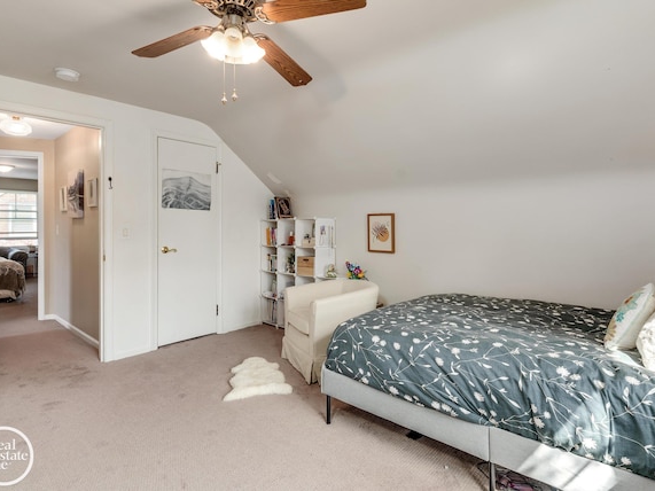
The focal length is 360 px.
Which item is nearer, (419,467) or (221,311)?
(419,467)

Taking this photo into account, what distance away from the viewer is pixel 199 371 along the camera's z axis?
3.04m

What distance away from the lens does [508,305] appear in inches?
100

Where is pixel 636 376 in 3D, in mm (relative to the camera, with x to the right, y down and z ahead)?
(1135, 483, 1287)

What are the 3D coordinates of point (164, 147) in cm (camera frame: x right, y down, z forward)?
(-163, -98, 363)

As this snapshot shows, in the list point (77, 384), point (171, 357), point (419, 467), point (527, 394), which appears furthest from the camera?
point (171, 357)

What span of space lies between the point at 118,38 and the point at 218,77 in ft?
2.17

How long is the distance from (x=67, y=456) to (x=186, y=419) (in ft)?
1.98

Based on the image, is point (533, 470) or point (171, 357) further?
point (171, 357)

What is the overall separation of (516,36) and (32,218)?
10589 millimetres

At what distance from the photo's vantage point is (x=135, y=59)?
244 centimetres

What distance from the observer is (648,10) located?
1537 millimetres

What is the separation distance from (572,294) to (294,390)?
2164mm

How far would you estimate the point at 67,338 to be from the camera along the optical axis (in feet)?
13.1

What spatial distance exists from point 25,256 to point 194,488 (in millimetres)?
8061

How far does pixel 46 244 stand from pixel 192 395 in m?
3.79

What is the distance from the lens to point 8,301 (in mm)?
5876

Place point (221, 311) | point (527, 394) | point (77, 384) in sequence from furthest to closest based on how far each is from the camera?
point (221, 311), point (77, 384), point (527, 394)

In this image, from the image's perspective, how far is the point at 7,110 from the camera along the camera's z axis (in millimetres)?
2774

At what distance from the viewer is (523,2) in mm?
1648

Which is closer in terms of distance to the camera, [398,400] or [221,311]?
[398,400]

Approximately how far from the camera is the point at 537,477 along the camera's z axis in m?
1.44

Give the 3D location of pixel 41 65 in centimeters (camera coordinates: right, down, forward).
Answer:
(-201, -127, 257)
